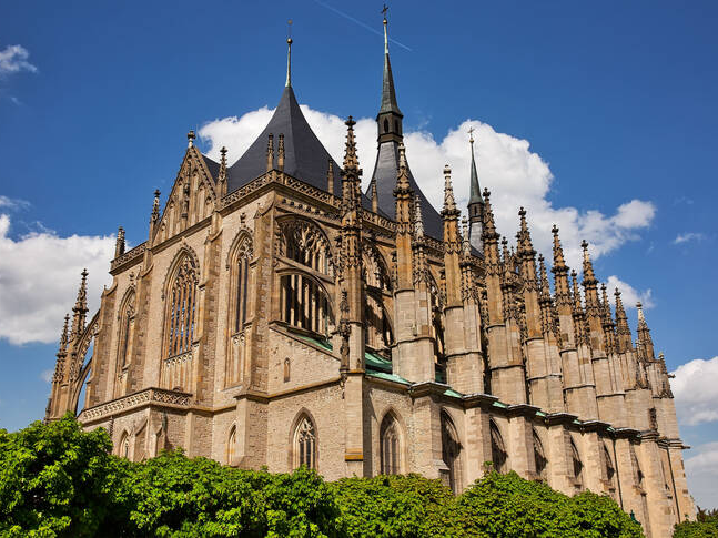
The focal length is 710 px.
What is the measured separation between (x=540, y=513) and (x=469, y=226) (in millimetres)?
42689

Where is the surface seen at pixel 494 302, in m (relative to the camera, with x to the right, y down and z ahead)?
(6.86, 1.69, 36.04)

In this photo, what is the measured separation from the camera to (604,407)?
4531 centimetres

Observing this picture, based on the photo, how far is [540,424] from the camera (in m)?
36.8

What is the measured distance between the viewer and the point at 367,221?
39.1 m

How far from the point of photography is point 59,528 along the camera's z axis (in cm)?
1282

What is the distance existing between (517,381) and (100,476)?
24.1m

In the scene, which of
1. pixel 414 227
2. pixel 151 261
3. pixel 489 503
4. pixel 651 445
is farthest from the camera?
pixel 651 445

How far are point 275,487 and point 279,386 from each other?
40.6 feet

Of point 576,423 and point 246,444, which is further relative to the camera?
point 576,423

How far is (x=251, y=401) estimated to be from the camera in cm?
2852

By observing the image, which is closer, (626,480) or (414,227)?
(414,227)

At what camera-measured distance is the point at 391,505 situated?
19.6 m

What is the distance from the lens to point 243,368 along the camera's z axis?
101ft

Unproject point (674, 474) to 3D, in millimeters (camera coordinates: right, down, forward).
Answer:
(23784, 15499, 53934)

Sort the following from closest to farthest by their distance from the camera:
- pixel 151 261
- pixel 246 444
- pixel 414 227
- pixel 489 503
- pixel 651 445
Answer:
pixel 489 503 < pixel 246 444 < pixel 414 227 < pixel 151 261 < pixel 651 445

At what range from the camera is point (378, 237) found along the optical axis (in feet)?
127

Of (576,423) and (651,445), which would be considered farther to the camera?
(651,445)

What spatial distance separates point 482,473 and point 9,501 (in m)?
21.0

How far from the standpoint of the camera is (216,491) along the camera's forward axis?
605 inches

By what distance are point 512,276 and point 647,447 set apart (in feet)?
55.6

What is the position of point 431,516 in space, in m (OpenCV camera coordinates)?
(2.19, 7.53, 21.57)

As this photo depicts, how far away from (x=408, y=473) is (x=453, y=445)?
3738 mm
